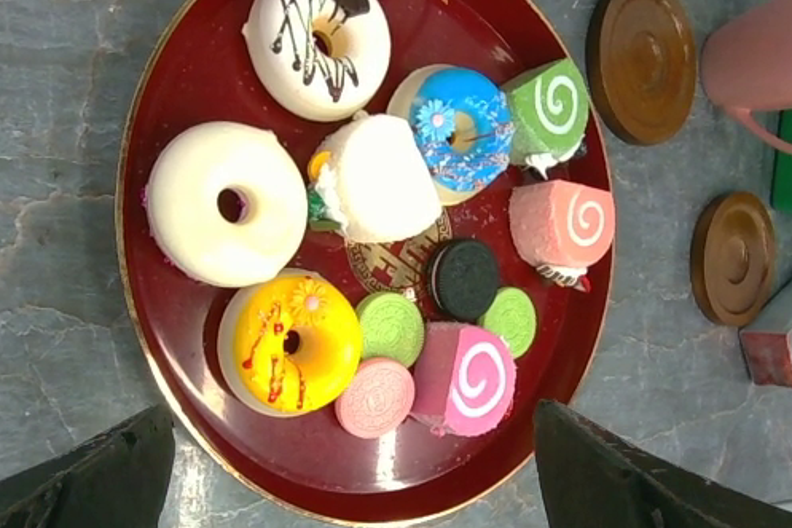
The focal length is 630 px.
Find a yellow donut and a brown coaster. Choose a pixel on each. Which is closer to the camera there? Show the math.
Yellow donut: pixel (289, 346), depth ~ 30.2 cm
Brown coaster: pixel (735, 235), depth ~ 50.8 cm
Compare the depths: 30.2 < 50.8
Closer to the camera: yellow donut
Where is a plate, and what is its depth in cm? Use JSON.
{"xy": [454, 10], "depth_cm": 34.5}
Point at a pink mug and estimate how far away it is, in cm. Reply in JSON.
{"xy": [788, 55], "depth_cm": 42.0}
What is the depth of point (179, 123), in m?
0.275
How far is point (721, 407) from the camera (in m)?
0.531
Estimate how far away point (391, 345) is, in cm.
33.2
